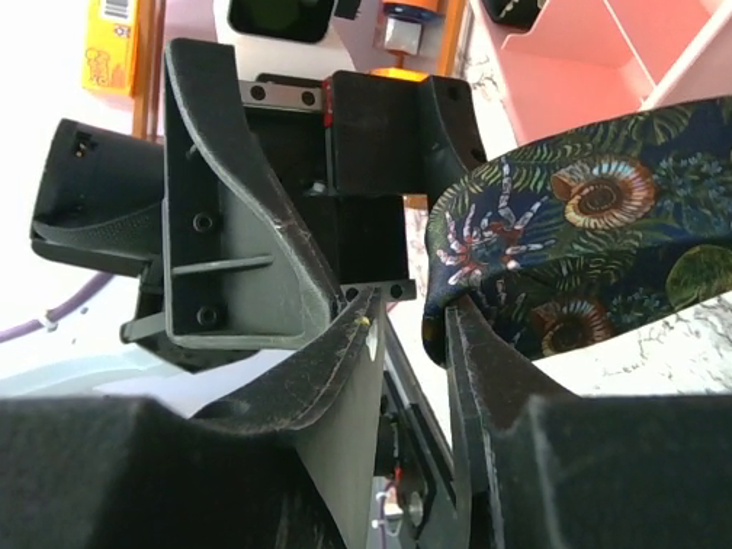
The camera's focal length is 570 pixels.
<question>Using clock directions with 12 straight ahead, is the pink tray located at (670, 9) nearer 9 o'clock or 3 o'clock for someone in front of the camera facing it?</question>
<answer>9 o'clock.</answer>
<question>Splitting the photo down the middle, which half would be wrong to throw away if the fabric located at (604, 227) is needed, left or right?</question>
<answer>Right.</answer>
